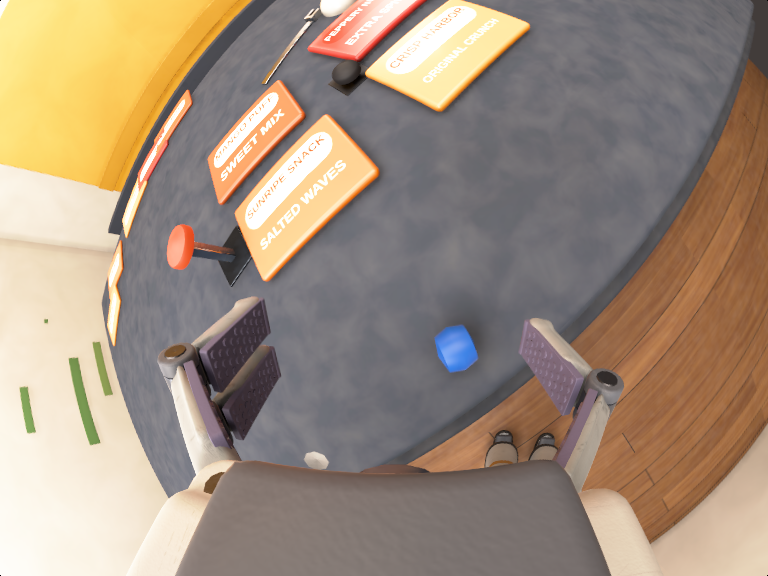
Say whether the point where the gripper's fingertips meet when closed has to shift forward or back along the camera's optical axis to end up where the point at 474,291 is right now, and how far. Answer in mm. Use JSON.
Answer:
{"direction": "forward", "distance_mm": 143}

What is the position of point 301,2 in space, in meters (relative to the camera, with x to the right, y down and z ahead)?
(-0.198, -0.684, 0.428)

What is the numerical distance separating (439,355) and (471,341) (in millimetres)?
32

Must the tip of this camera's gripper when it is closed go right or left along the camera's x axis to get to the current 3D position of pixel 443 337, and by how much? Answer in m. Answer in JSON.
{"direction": "right", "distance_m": 0.046}

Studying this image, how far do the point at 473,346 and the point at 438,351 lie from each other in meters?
0.032

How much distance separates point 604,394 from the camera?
7.1 cm

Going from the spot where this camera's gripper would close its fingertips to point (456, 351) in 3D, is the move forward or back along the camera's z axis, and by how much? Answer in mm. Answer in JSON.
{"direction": "forward", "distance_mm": 106}

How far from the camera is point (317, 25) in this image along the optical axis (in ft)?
1.286

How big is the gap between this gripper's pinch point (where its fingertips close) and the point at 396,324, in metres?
0.173

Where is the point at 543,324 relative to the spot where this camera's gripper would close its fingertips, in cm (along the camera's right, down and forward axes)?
(6.5, -0.8, -1.5)

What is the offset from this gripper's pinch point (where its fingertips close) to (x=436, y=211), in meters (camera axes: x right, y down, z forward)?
(0.049, -0.104, 0.162)

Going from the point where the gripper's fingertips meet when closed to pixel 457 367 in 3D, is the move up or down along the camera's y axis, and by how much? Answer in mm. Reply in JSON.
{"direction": "down", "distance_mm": 46}

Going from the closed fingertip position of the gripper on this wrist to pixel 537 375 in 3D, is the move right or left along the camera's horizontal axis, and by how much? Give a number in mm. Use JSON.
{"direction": "right", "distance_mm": 60}

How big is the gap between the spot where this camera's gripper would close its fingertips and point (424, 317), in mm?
165

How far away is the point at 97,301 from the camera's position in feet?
3.646

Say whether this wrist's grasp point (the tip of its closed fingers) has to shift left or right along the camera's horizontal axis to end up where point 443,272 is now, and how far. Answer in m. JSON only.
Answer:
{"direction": "right", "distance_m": 0.054}

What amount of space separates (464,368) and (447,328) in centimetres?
3.9

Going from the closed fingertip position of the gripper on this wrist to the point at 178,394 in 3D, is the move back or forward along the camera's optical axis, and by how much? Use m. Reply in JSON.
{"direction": "back", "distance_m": 0.066}

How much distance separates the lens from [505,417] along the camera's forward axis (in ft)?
3.090

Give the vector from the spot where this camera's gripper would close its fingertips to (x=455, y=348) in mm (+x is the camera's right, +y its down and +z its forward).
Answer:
(55, 27, 106)
